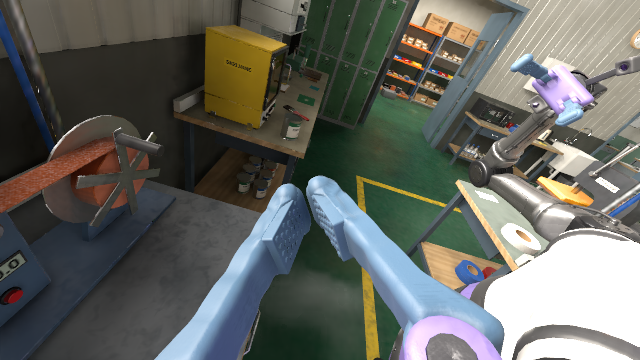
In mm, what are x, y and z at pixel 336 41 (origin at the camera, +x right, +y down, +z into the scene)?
(227, -1906, 3238)

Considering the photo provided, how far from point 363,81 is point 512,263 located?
3048 millimetres

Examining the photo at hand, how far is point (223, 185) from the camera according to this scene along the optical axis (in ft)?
5.619

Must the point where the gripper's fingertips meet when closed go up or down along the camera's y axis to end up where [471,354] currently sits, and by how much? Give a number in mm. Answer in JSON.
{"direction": "down", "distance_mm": 22}

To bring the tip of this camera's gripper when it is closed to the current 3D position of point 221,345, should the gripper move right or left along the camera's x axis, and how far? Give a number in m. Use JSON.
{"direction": "left", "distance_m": 0.023}

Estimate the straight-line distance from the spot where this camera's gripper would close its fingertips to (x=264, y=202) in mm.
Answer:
1626

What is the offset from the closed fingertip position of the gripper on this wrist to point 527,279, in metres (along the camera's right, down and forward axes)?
(0.303, 0.130, 0.201)

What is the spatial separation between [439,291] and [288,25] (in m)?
1.803

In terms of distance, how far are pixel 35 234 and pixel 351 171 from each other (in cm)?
254.3

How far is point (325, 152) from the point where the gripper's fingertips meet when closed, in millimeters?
2927

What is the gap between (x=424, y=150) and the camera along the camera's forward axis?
4.230 m

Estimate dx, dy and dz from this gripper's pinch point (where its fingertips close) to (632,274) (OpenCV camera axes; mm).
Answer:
(346, 91, 120)

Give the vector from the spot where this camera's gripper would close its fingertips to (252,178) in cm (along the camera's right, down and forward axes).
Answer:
(-51.0, -2.3, 166.4)

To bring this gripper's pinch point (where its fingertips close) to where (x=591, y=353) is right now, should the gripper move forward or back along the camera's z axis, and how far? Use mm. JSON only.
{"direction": "forward", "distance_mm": 71}

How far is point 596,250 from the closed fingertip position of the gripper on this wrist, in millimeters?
396

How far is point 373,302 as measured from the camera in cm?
159.4

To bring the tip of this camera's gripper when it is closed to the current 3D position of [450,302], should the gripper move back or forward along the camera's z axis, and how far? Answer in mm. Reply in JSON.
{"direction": "back", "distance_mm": 77}

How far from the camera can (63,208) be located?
46.6 centimetres

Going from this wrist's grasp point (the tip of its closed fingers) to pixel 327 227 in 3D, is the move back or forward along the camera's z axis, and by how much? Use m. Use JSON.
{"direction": "back", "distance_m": 0.028}

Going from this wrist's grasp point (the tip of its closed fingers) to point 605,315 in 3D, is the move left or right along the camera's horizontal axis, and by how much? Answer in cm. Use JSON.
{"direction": "right", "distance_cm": 29.9}
